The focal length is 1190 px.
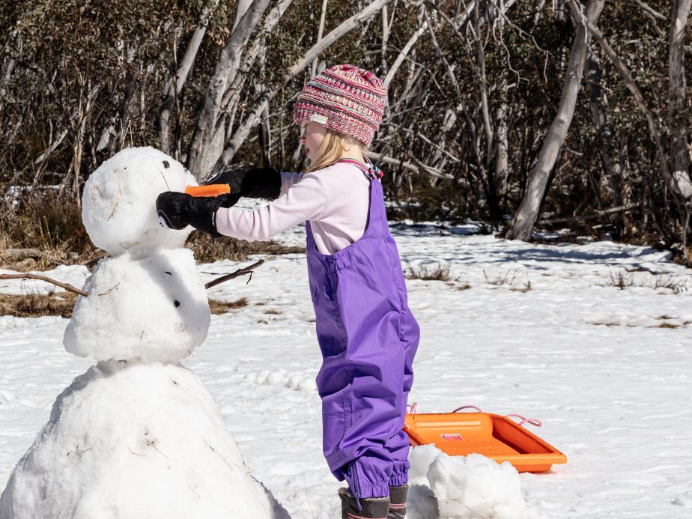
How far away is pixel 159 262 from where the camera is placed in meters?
3.24

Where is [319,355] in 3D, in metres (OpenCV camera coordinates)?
(-0.19, 0.61, 7.74)

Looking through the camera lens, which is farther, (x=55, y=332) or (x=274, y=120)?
(x=274, y=120)

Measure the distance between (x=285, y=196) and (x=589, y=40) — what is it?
12.2 metres

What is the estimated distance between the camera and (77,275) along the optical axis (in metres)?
10.5

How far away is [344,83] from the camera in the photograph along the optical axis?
11.2 ft

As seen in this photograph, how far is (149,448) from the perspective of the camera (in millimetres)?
3083

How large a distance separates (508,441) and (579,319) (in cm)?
474

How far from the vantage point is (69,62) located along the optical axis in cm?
1380

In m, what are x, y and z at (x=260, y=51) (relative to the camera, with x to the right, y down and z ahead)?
(-0.98, -2.38, 13.55)

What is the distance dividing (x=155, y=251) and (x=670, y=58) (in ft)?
36.9

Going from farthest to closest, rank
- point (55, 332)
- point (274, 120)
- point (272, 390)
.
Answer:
point (274, 120)
point (55, 332)
point (272, 390)

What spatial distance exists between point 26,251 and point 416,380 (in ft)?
19.6

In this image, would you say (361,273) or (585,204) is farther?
(585,204)

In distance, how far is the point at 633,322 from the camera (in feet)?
31.6

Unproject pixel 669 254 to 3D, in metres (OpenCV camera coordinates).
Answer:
(3.45, -0.08, 13.78)

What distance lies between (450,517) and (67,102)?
11.0 m

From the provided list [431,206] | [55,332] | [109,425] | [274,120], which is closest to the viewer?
[109,425]

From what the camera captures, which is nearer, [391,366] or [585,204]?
[391,366]

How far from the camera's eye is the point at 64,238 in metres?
12.1

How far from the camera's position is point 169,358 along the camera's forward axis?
3252 millimetres

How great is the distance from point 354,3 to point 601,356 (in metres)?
14.6

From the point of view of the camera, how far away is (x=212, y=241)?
13.1m
